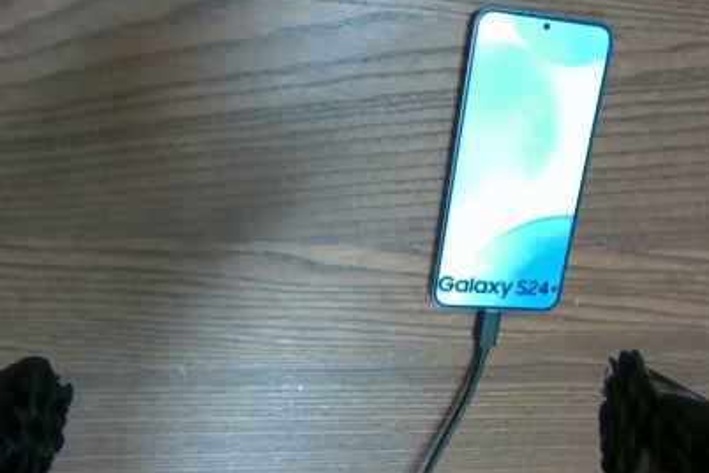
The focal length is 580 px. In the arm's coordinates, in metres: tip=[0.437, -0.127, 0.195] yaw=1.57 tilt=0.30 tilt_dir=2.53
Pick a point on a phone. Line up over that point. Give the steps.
Phone: pixel (537, 66)
Where the gripper would land: (267, 172)
Error right in the picture ≈ 0.135 m
Error up in the picture ≈ 0.054 m
Picture right, in the arm's axes = (cos(yaw), sin(yaw)) = (cos(1.57), sin(1.57)) = (0.001, 1.000)
Picture up, in the arm's axes = (-sin(yaw), cos(yaw)) = (-1.000, 0.001)
Move = error right × picture right + error up × picture up = 0.135 × (0.001, 1.000) + 0.054 × (-1.000, 0.001) = (-0.054, 0.135) m
New position = tip + move = (0.437, -0.127) + (-0.054, 0.135) = (0.383, 0.008) m
Distance to move = √((-0.054)² + 0.135²) = 0.145 m
Lined up to begin with (within 0.02 m)? 0.145 ≥ 0.02, so no
